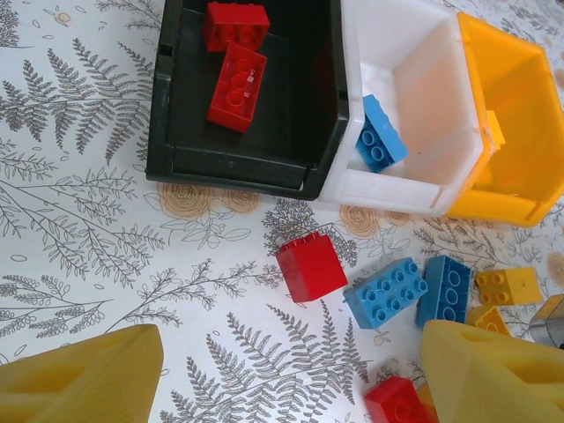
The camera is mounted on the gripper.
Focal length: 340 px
If you stretched a string from the point at column 139, row 382 straight to the red cube brick at pixel column 310, row 267, how long would it be? -> The vector from the point at column 139, row 382 to the red cube brick at pixel column 310, row 267 has a length of 16.3 cm.
What is the distance between the camera and the red cube brick at pixel column 310, row 267? -> The depth at the red cube brick at pixel column 310, row 267 is 23.6 cm.
What's the range from the camera to the point at column 270, row 340? -> The photo places the point at column 270, row 340 at a depth of 24.2 cm.
Tell me the distance between the camera and the point at column 251, row 160. -> The photo places the point at column 251, row 160 at a depth of 22.9 cm.
How far does the camera sit from the point at column 332, row 27? -> In camera coordinates, the point at column 332, row 27 has a depth of 24.3 cm.
